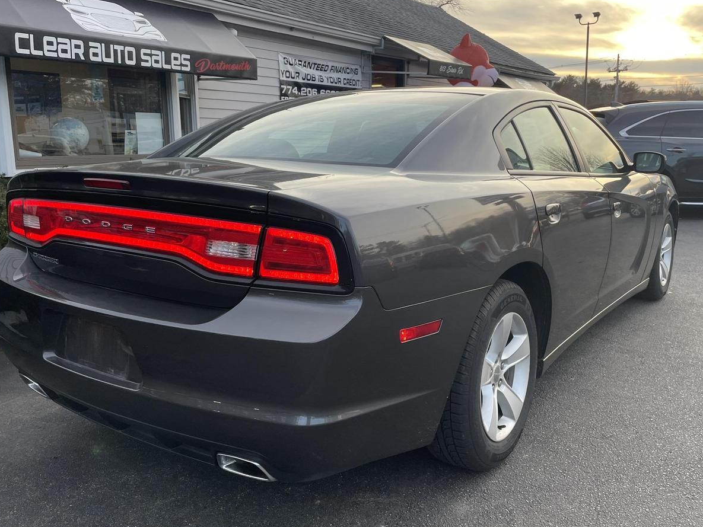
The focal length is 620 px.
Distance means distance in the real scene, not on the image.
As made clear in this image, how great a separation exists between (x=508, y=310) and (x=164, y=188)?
4.49 feet

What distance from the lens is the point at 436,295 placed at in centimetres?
201

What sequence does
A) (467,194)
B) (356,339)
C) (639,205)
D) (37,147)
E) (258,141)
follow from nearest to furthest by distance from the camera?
(356,339), (467,194), (258,141), (639,205), (37,147)

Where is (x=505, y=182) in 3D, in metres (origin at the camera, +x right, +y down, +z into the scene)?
(0.64, -0.34, 2.54)

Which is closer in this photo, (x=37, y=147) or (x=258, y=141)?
(x=258, y=141)

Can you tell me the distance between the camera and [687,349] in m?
3.88

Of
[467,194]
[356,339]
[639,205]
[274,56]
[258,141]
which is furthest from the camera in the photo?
[274,56]

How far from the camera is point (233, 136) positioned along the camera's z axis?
3012 mm

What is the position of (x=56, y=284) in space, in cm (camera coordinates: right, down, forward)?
(-103, 7, 220)

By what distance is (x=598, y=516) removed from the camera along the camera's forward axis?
2.21 m

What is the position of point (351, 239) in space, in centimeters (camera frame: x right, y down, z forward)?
(0, -7, 177)

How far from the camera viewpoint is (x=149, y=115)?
9.07 metres

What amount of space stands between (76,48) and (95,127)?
166 cm

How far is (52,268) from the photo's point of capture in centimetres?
226

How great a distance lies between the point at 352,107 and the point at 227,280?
1.47 m

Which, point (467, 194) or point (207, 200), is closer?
point (207, 200)

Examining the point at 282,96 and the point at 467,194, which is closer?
the point at 467,194

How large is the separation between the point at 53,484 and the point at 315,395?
1.39 meters

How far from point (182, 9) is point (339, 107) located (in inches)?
275

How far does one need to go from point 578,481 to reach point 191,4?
8477 millimetres

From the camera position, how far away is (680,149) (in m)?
9.23

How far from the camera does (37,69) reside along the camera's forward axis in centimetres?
761

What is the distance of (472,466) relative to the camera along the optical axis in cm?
238
